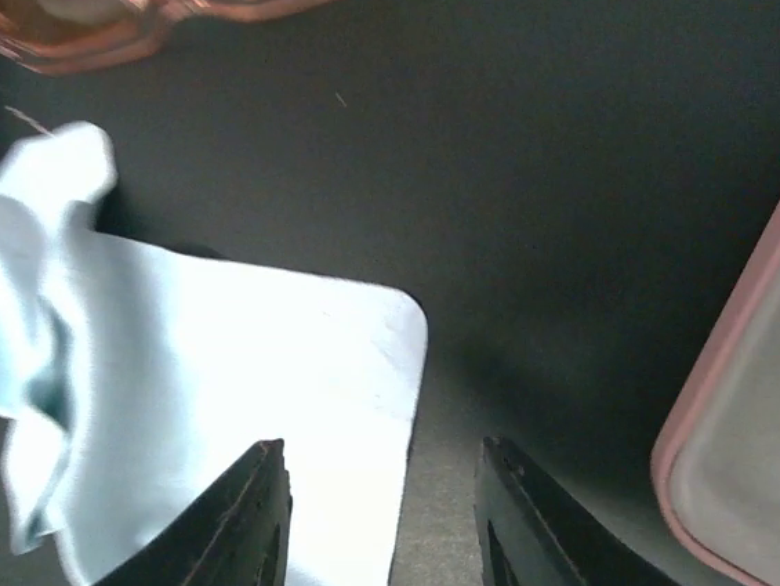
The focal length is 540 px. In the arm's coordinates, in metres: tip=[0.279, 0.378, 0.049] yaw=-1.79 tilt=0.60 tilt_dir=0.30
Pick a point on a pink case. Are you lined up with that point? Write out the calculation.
Pink case: at (718, 360)
Where the gripper would land if lowered vertically: (431, 426)
Error right in the picture ≈ 0.060 m
Error up in the picture ≈ 0.017 m
Picture right, in the arm's axes = (cos(yaw), sin(yaw)) = (cos(-1.79), sin(-1.79)) = (-0.217, -0.976)
Picture up, in the arm's axes = (-sin(yaw), cos(yaw)) = (0.976, -0.217)
Move = error right × picture right + error up × picture up = 0.060 × (-0.217, -0.976) + 0.017 × (0.976, -0.217) = (0.004, -0.062) m
Goal = tip + move = (0.279, 0.378) + (0.004, -0.062) = (0.283, 0.316) m
Distance to move = √(0.004² + (-0.062)²) = 0.062 m
Lined up (within 0.02 m)? 0.062 ≥ 0.02, so no
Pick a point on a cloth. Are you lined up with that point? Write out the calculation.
Cloth: at (138, 361)
Where the gripper would land if lowered vertically: (431, 426)
Error right in the picture ≈ -0.088 m
Error up in the picture ≈ 0.013 m
Picture right, in the arm's axes = (cos(yaw), sin(yaw)) = (cos(-1.79), sin(-1.79)) = (-0.217, -0.976)
Picture up, in the arm's axes = (-sin(yaw), cos(yaw)) = (0.976, -0.217)
Move = error right × picture right + error up × picture up = -0.088 × (-0.217, -0.976) + 0.013 × (0.976, -0.217) = (0.032, 0.083) m
Goal = tip + move = (0.279, 0.378) + (0.032, 0.083) = (0.311, 0.461) m
Distance to move = √(0.032² + 0.083²) = 0.089 m
Lined up (within 0.02 m)? 0.089 ≥ 0.02, so no
